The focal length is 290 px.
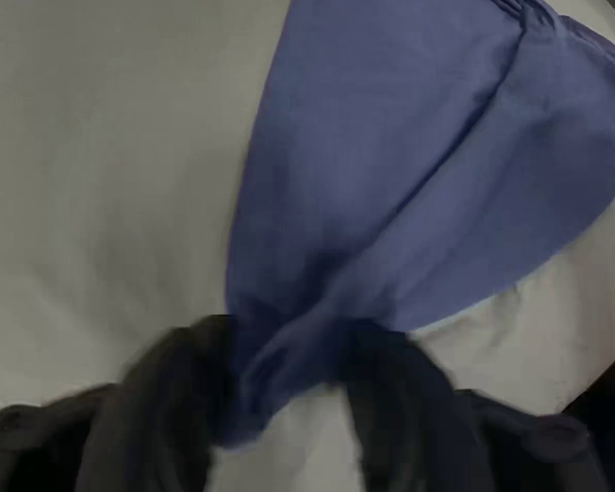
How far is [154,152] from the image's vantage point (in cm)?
13.1

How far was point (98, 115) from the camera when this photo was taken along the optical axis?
0.13 m

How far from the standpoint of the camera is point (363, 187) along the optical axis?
0.517 ft

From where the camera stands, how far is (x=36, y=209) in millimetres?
116

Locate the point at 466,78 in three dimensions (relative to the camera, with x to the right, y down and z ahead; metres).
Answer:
(0.115, -0.112, 0.163)

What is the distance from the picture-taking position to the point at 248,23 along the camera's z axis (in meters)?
0.15

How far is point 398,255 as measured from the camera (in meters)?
0.16

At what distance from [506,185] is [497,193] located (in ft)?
0.04

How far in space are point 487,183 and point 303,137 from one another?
0.12m

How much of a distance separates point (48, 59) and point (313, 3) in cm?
21.5

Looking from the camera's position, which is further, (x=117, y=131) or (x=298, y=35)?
(x=298, y=35)

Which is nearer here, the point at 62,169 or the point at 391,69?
the point at 62,169

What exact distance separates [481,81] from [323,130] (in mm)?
130

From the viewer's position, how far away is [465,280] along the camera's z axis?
170 millimetres

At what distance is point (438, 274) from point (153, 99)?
0.20m

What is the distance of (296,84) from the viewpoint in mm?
154

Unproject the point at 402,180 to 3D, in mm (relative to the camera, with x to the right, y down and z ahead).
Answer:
(55, -37, 161)

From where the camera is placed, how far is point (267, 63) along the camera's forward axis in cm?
15.1

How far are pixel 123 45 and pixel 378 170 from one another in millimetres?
190

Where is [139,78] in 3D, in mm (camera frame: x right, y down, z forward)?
(-100, -97, 136)

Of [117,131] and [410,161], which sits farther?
[410,161]
